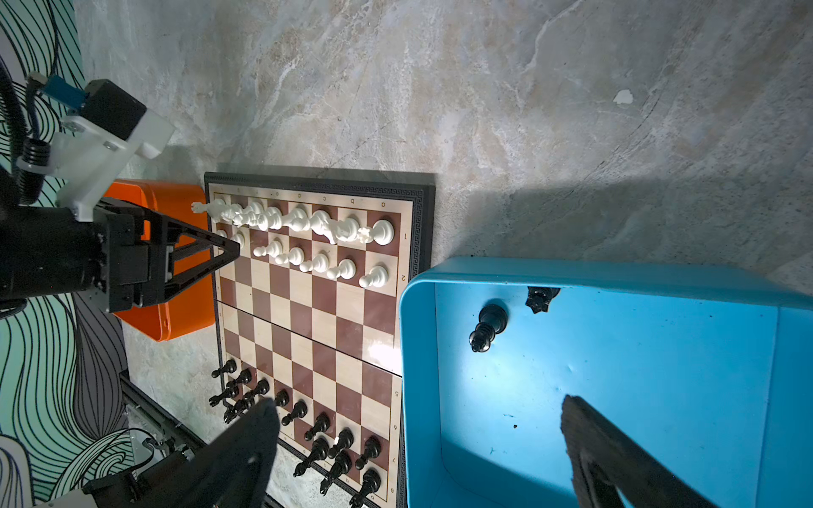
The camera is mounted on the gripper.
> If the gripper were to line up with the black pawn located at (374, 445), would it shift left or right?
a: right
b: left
b
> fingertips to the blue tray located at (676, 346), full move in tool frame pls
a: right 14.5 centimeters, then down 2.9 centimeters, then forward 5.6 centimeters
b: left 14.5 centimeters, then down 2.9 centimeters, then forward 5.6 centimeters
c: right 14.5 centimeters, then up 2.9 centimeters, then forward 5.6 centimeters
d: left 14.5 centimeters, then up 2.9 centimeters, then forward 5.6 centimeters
a
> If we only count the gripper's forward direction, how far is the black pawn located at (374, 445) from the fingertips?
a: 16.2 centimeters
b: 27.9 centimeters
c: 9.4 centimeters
c
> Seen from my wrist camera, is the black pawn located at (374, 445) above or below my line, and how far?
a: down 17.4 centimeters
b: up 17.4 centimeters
a
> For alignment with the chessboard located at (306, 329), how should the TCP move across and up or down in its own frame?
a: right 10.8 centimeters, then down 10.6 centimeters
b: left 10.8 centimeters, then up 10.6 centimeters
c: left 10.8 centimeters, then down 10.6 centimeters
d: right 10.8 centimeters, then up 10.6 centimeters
c
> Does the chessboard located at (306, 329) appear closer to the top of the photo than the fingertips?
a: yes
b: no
a
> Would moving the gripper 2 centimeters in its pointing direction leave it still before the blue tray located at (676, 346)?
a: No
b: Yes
b
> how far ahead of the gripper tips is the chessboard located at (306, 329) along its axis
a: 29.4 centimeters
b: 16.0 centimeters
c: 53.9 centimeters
b
